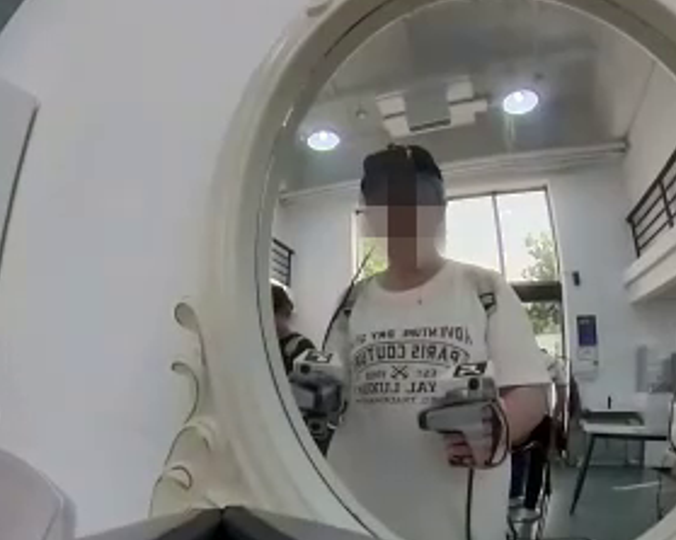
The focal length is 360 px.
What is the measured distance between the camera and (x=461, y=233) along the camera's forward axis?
1.188ft

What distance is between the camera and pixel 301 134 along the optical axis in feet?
1.328

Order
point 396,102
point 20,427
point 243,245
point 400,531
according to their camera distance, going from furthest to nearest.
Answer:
1. point 20,427
2. point 396,102
3. point 243,245
4. point 400,531

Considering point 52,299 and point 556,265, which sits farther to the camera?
point 52,299

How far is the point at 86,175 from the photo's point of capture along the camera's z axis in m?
0.610

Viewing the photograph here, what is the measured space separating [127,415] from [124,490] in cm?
10.8

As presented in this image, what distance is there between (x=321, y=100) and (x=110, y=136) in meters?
0.456

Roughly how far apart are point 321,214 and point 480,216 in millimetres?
155

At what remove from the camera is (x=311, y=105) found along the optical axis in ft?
1.346

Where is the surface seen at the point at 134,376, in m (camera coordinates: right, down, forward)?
(-0.269, 0.141, 0.423)

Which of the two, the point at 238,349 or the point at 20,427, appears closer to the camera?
the point at 238,349

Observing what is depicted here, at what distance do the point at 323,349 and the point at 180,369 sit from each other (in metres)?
0.149

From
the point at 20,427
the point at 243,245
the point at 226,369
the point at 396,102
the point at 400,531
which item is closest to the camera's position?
the point at 400,531

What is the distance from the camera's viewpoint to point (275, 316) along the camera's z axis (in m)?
0.345

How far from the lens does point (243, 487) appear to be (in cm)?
28.4

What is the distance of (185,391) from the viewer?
38.6cm

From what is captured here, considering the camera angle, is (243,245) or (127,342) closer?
(243,245)

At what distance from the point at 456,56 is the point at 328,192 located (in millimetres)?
210

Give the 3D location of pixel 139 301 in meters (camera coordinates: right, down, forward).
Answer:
(-0.274, 0.039, 0.457)

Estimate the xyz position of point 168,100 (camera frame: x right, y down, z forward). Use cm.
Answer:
(-26.3, -29.3, 54.7)

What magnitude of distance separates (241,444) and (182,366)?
106mm

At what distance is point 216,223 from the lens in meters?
0.365

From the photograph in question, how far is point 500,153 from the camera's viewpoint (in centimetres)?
36.8
